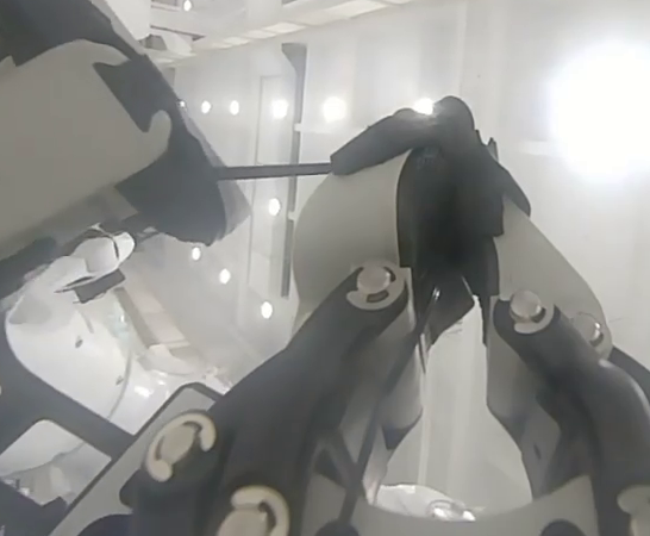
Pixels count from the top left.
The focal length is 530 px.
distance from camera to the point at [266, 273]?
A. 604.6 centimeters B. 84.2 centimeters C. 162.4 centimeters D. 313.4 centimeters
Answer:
A
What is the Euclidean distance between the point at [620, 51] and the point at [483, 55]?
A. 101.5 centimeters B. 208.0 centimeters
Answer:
A
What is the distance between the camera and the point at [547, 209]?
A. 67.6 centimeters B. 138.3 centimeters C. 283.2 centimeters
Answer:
C
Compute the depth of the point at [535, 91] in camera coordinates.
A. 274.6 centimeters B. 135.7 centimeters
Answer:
A
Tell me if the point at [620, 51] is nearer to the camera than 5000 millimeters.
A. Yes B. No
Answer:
A
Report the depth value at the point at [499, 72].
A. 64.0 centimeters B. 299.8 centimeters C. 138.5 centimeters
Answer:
B
